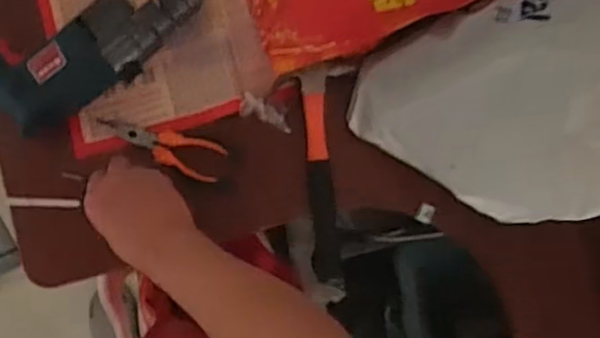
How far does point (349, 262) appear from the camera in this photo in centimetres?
134.7

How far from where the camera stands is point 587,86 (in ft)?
1.85

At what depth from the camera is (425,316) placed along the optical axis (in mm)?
1127

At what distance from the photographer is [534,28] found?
2.235ft

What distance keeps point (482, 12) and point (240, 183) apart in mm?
307

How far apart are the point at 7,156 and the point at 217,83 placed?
24.9cm

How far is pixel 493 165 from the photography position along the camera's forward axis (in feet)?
2.06

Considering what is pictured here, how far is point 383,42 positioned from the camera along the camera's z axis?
745 mm

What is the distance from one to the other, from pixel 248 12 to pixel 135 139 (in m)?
0.19

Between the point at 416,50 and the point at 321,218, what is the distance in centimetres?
21.2

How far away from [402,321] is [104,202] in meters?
0.77

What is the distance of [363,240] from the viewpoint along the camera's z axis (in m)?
1.37

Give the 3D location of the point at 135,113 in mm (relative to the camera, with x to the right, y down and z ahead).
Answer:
(-186, -62, 756)

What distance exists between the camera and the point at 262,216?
30.19 inches

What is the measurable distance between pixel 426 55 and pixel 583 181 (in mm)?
209

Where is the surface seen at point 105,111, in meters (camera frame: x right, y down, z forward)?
(-0.219, -0.065, 0.753)

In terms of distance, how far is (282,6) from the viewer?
2.584 ft

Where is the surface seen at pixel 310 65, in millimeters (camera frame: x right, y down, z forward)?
(9, -109, 732)
